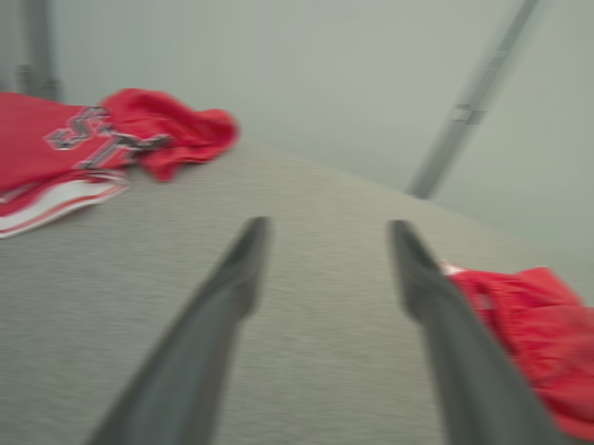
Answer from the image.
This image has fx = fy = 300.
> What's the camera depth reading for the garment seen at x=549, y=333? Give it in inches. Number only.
8.4
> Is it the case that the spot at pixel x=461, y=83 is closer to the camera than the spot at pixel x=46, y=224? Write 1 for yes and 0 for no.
0
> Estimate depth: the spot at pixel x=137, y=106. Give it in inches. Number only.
12.8
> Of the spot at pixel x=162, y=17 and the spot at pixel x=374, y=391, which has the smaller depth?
spot at pixel x=374, y=391
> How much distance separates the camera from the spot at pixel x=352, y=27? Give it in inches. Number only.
20.7
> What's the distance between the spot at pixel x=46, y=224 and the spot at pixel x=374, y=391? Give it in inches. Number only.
10.1
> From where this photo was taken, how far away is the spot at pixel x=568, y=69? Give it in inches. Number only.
20.1
